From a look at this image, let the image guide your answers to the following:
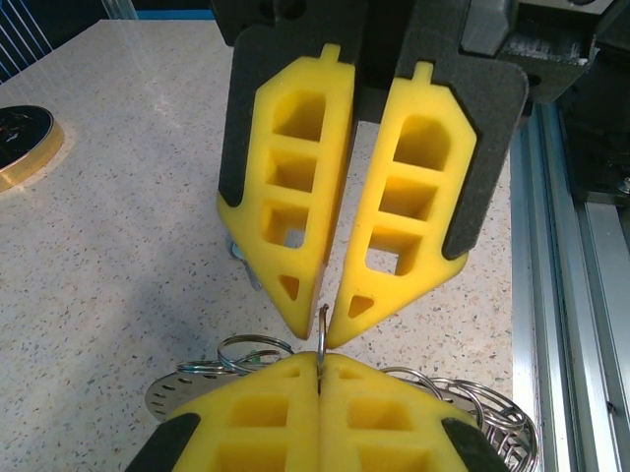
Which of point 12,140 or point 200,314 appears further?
point 12,140

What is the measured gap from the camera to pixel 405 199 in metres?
0.088

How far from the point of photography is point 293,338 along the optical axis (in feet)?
0.833

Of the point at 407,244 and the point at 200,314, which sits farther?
the point at 200,314

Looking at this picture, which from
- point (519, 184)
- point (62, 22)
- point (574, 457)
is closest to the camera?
point (574, 457)

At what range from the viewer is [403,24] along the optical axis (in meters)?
0.088

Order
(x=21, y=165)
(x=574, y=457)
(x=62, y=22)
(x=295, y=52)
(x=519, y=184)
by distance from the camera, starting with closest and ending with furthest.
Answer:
(x=295, y=52)
(x=574, y=457)
(x=519, y=184)
(x=21, y=165)
(x=62, y=22)

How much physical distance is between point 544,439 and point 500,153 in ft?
0.650

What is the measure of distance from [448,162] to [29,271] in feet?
1.185

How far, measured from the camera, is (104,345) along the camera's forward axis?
0.265 meters

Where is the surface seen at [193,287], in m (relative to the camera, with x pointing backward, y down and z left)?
(-0.289, 0.039, 0.092)

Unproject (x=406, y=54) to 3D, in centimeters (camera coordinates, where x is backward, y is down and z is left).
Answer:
(-7.6, -3.6, -1.8)

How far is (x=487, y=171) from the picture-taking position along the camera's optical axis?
0.078 m

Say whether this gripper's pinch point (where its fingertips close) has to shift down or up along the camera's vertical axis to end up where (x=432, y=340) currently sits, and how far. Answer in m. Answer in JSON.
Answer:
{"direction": "down", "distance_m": 0.032}

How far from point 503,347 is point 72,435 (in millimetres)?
267

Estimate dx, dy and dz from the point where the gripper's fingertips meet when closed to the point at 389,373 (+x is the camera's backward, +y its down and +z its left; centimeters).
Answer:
(-13.8, 4.9, -4.4)

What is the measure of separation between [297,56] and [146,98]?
1.589ft

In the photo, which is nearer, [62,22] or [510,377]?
[510,377]

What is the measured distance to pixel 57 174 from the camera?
40.4 cm

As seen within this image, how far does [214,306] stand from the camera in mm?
276

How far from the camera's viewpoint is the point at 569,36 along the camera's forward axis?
0.095 meters

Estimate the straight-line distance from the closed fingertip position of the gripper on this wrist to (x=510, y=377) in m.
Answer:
0.177

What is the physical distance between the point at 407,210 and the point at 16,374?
0.296 meters

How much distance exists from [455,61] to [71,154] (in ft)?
1.525

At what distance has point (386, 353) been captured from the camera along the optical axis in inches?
9.43

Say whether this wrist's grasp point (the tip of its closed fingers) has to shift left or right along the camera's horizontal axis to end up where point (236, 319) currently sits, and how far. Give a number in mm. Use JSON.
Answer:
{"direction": "left", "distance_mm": 56}

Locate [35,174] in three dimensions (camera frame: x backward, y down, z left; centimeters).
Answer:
(-40.8, -6.6, 30.0)
